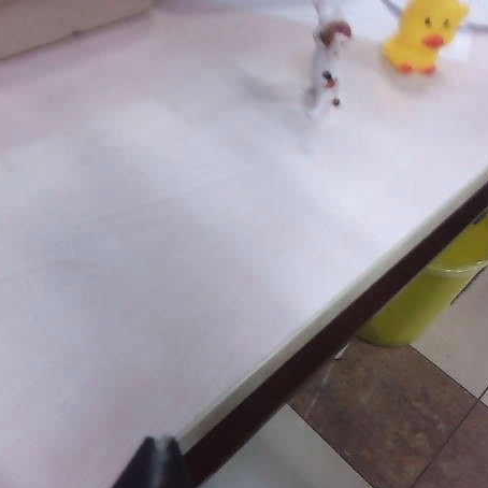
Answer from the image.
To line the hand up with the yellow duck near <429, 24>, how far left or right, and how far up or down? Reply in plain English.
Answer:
Translate 14.4 centimetres to the right and 5.9 centimetres up.
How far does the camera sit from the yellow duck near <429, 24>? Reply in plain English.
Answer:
The depth is 30.7 centimetres.
